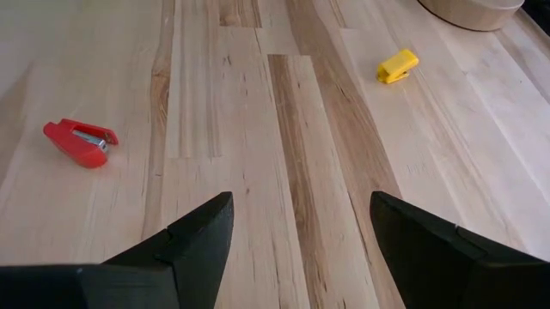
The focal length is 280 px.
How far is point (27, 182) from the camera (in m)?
0.175
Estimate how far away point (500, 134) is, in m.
0.271
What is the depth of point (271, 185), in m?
0.203
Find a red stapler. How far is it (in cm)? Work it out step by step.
Position in the image: (81, 141)
Edges: (74, 161), (84, 122)
Apparent size = sqrt((84 - 74)^2 + (161 - 122)^2) = 40 px
Actual size ≈ 2.6 cm
Depth = focal length * actual size / apparent size = 280 * 2.6 / 40 = 18.2 cm
